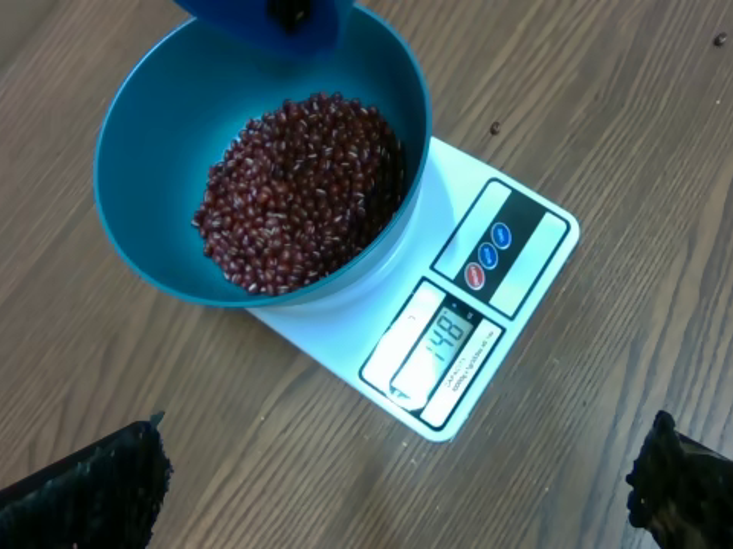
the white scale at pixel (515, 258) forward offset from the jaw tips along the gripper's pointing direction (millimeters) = 189
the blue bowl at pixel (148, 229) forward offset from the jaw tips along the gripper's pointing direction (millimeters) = 168
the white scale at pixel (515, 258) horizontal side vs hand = right
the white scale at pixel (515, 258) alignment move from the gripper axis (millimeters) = right by 61, down by 44
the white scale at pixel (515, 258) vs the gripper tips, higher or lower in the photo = higher
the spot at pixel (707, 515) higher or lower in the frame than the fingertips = lower
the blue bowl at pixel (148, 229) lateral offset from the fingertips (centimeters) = left by 13.4
